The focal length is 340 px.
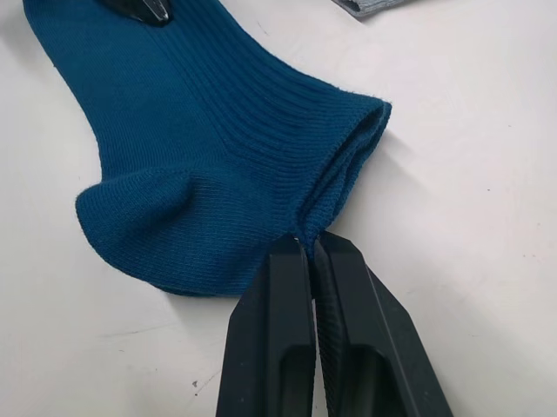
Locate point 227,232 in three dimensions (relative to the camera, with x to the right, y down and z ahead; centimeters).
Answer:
(-1.5, 0.8, 10.3)

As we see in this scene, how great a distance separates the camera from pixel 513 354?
4.25 inches

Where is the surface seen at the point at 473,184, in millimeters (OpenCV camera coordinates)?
(77, -9, 133)

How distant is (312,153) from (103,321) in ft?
0.315

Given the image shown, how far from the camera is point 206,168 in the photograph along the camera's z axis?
0.120m

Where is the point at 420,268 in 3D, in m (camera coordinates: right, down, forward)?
(0.050, 0.022, 0.120)

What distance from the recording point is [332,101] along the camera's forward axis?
11.5 cm

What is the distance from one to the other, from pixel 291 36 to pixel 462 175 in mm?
111

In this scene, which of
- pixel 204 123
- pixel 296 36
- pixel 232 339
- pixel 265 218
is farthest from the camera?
pixel 296 36

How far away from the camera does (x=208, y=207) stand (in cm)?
11.0

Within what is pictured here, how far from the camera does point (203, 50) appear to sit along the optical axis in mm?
156

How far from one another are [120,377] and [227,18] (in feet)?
0.509

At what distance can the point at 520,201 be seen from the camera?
0.130 meters

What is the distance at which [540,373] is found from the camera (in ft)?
0.345

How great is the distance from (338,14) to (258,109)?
93 mm

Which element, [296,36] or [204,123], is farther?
[296,36]

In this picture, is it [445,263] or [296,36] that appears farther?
[296,36]

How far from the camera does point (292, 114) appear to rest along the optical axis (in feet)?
0.400

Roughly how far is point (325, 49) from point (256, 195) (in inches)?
3.98

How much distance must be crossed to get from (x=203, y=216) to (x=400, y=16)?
154 mm

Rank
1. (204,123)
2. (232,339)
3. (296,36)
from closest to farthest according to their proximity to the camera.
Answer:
1. (232,339)
2. (204,123)
3. (296,36)

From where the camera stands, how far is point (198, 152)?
0.420 ft

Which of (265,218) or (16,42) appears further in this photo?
(16,42)
